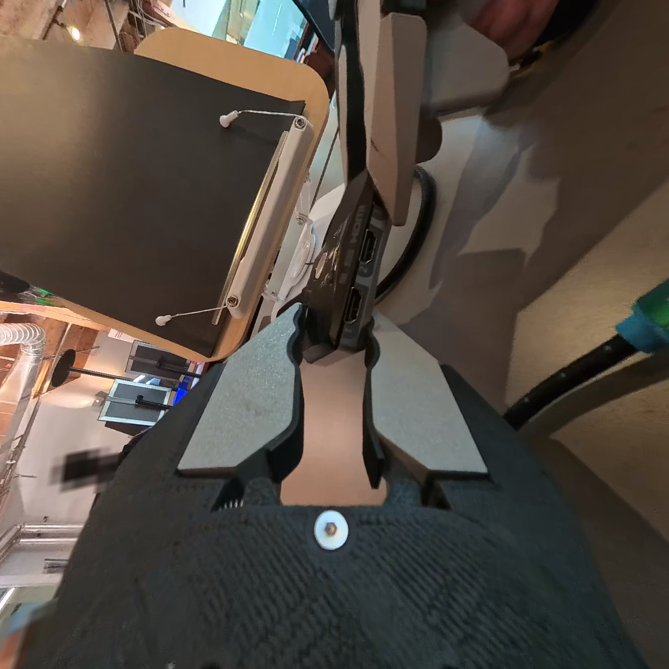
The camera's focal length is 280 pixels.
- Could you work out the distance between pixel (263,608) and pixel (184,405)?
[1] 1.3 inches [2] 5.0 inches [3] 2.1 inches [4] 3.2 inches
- 3
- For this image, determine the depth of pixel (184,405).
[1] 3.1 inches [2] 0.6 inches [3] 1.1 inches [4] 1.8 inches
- 1
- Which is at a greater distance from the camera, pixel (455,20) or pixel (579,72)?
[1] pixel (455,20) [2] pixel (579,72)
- 2
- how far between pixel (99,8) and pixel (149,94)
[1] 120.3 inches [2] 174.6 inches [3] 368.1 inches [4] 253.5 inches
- 4
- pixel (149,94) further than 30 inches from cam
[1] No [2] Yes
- 1
